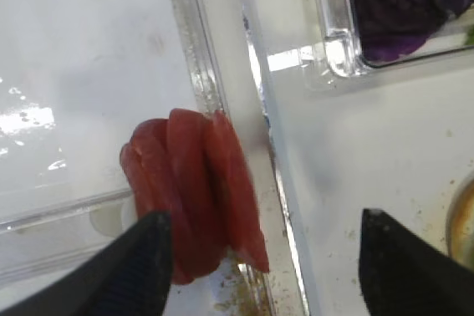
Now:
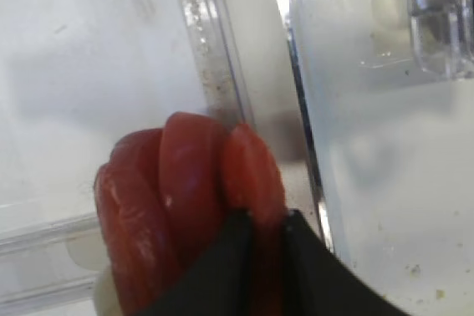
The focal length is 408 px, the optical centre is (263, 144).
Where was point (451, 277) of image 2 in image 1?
hidden
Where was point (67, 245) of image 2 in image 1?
[90, 216]
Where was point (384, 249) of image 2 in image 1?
[328, 216]
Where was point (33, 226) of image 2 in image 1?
[65, 201]
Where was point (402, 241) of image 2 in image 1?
[340, 209]
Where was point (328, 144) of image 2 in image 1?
[284, 137]
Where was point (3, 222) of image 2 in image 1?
[43, 198]
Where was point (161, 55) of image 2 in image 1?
[166, 75]
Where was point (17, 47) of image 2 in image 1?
[66, 69]
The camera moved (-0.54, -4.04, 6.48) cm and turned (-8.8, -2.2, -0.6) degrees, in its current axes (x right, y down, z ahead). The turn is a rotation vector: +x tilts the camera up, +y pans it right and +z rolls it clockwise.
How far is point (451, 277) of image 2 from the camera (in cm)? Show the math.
In image 1: hidden, so can't triangulate
Depth ≈ 18.3 cm
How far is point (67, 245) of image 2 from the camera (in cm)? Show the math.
In image 1: (90, 216)
Lens distortion: small
Corrected for the turn = (90, 216) rotated by (8.8, 2.2, 0.6) degrees = (110, 150)
Parallax in y = 150 - 245 = -95 px
Pixels from centre = 150 - 144 = 6 px
Depth = (focal length * move down - pixels from centre * move ahead) / parallax = (408 * (-4.04) - 6 * 6.48) / (-95) = (-1648.32 - 38.88) / (-95) = -1687.2 / (-95) = 17.8 cm
